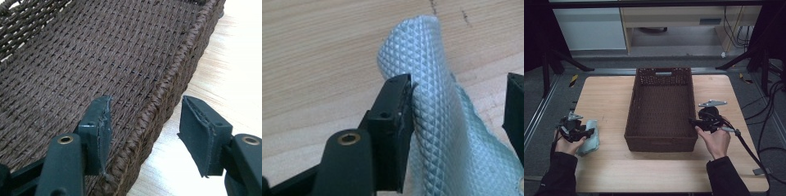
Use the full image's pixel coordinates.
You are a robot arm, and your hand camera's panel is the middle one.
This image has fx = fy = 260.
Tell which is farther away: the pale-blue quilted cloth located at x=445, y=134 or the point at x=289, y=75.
point at x=289, y=75

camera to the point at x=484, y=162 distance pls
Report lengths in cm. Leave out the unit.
14.0

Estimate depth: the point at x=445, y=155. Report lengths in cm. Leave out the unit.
9.2

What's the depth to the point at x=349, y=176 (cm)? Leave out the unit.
6.0

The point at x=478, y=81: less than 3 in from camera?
No.

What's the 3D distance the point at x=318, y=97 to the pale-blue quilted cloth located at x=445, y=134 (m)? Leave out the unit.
0.114

